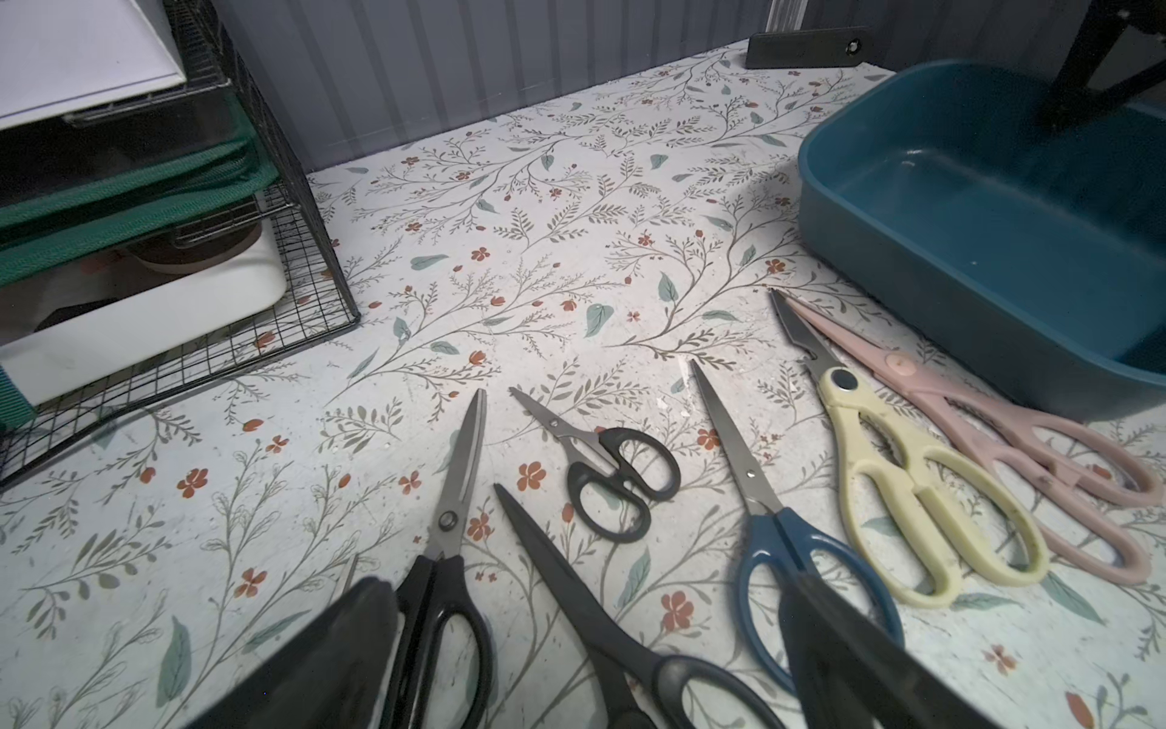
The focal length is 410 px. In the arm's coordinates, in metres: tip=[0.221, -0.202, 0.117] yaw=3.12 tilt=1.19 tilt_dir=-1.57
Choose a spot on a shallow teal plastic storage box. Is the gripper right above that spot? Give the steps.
Shallow teal plastic storage box: at (993, 226)
Spot straight below the gripper: (597, 661)
Offset right in the picture ≈ 0.315 m
Offset up in the picture ≈ 0.259 m
Picture right, in the arm's axes = (cos(yaw), sin(yaw)) = (cos(3.12), sin(3.12)) = (-1.000, 0.022)
Picture up, in the arm's axes = (-sin(yaw), cos(yaw)) = (-0.022, -1.000)
Move = offset right × picture right + offset up × picture up = 0.315 × (-1.000, 0.022) + 0.259 × (-0.022, -1.000) = (-0.321, -0.252) m
Target = tip + move = (0.221, -0.202) + (-0.321, -0.252) = (-0.100, -0.454) m
Length of the move = √((-0.321)² + (-0.252)²) = 0.408 m
Lined up (within 0.02 m)? 0.408 ≥ 0.02, so no
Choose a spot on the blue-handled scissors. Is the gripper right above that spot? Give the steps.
Blue-handled scissors: at (783, 537)
Spot straight below the gripper: (597, 661)
Offset right in the picture ≈ 0.091 m
Offset up in the picture ≈ 0.045 m
Picture right, in the arm's axes = (cos(yaw), sin(yaw)) = (cos(3.12), sin(3.12)) = (-1.000, 0.022)
Picture up, in the arm's axes = (-sin(yaw), cos(yaw)) = (-0.022, -1.000)
Move = offset right × picture right + offset up × picture up = 0.091 × (-1.000, 0.022) + 0.045 × (-0.022, -1.000) = (-0.092, -0.043) m
Target = tip + move = (0.221, -0.202) + (-0.092, -0.043) = (0.129, -0.245) m
Length of the move = √((-0.092)² + (-0.043)²) = 0.102 m
Lined up (within 0.02 m)? 0.102 ≥ 0.02, so no
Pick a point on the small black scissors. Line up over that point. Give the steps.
Small black scissors: at (605, 441)
Spot straight below the gripper: (597, 661)
Offset right in the picture ≈ 0.007 m
Offset up in the picture ≈ 0.098 m
Picture right, in the arm's axes = (cos(yaw), sin(yaw)) = (cos(3.12), sin(3.12)) = (-1.000, 0.022)
Picture up, in the arm's axes = (-sin(yaw), cos(yaw)) = (-0.022, -1.000)
Move = offset right × picture right + offset up × picture up = 0.007 × (-1.000, 0.022) + 0.098 × (-0.022, -1.000) = (-0.009, -0.098) m
Target = tip + move = (0.221, -0.202) + (-0.009, -0.098) = (0.212, -0.300) m
Length of the move = √((-0.009)² + (-0.098)²) = 0.098 m
Lined up before moving (within 0.02 m)? 0.098 ≥ 0.02, so no
